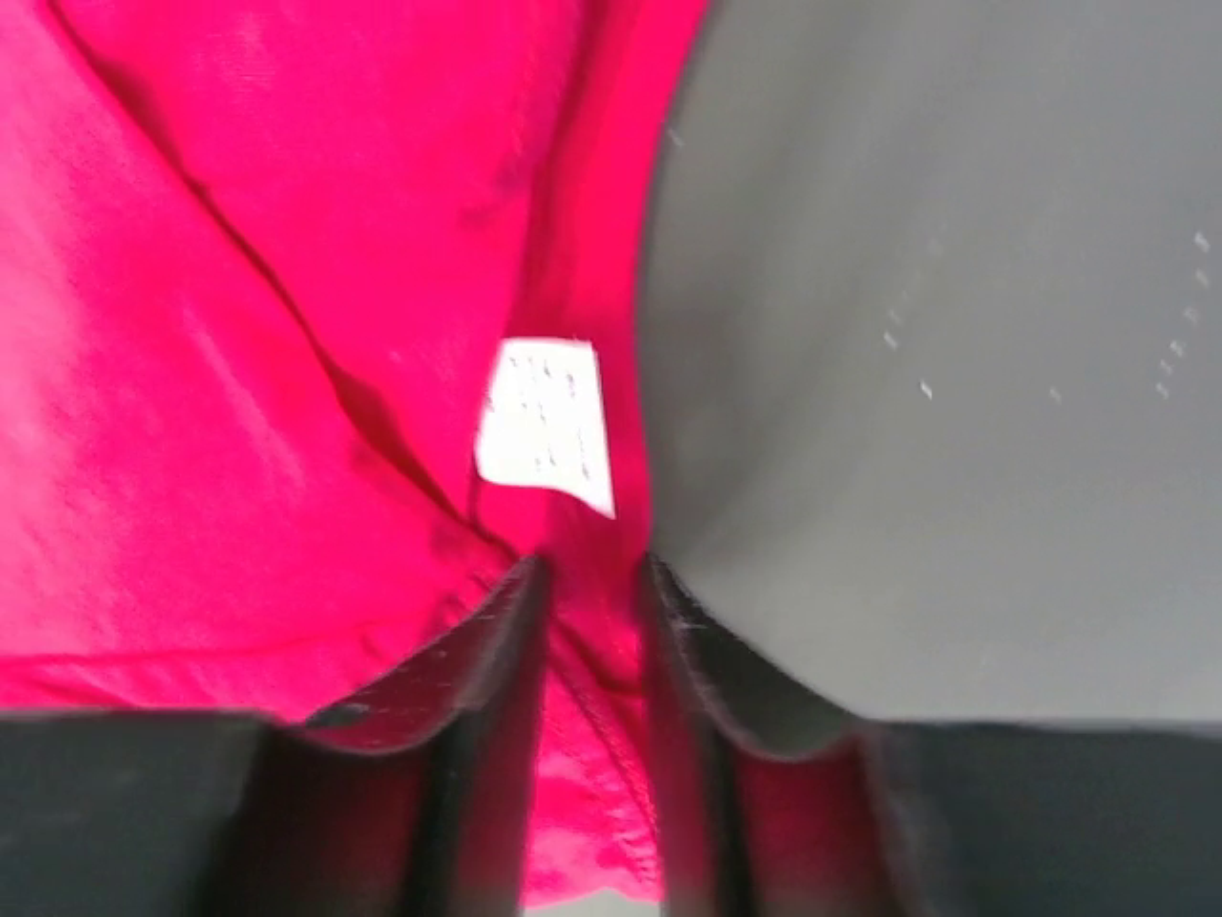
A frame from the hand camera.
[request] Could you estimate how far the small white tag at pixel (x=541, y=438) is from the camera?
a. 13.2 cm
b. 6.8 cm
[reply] a. 13.2 cm
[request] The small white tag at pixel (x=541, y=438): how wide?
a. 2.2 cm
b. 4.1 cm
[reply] a. 2.2 cm
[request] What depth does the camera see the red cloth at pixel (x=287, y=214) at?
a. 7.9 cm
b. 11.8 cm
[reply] b. 11.8 cm
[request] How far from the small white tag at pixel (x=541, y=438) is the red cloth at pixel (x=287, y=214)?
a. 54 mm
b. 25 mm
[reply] a. 54 mm
